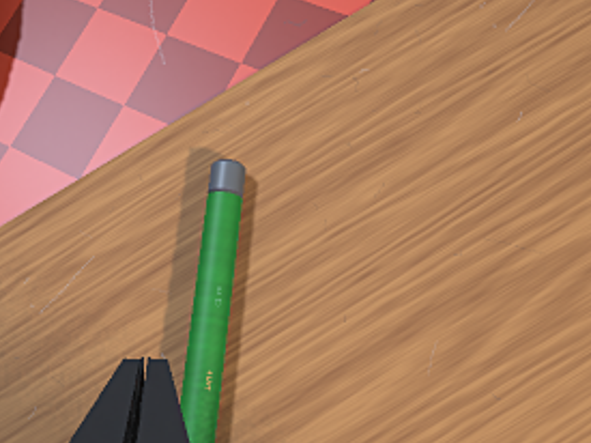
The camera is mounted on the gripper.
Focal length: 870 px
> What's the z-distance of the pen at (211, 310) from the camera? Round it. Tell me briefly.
That's 9 inches.
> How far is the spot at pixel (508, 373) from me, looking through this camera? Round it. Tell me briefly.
About 9 inches from the camera.
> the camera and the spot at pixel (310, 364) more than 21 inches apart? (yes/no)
no
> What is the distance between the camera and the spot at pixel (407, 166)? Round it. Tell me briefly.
Roughly 9 inches from the viewpoint.
